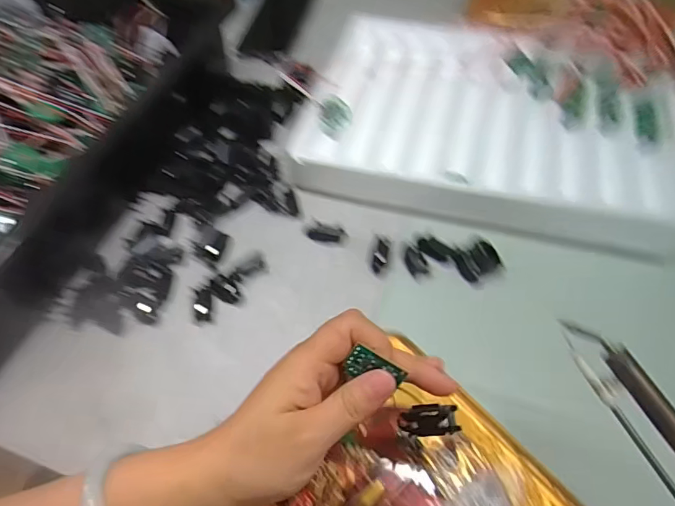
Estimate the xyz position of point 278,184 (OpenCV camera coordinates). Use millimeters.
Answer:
(-59, -68, 443)

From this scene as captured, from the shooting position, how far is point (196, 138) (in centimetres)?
45.8

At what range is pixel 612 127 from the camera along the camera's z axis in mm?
456

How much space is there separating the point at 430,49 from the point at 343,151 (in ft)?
0.624

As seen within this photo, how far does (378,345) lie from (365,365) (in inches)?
0.46

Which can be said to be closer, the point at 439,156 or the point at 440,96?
the point at 439,156

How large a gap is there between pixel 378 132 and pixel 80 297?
0.320 m

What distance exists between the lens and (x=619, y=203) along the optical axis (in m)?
0.390

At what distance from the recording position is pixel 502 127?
473 mm

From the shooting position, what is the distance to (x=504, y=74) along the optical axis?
509 mm

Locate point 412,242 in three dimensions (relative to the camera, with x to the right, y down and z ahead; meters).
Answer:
(0.066, -0.009, 0.399)

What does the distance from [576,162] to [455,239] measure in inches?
5.88

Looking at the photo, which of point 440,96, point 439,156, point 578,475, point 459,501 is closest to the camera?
point 459,501

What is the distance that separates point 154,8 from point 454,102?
1.117 ft

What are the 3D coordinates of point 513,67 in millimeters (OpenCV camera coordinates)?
(189, -200, 503)

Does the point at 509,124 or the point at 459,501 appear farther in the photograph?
the point at 509,124

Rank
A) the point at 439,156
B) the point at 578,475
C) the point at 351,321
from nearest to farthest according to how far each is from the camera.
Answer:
the point at 351,321 → the point at 578,475 → the point at 439,156

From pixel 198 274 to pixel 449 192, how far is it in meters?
0.229

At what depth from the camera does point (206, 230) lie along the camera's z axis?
41.5 cm

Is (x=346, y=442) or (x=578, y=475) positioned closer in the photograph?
(x=346, y=442)

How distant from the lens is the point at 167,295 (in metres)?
0.374

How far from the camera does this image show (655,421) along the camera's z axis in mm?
231

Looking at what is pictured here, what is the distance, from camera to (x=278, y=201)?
1.421ft
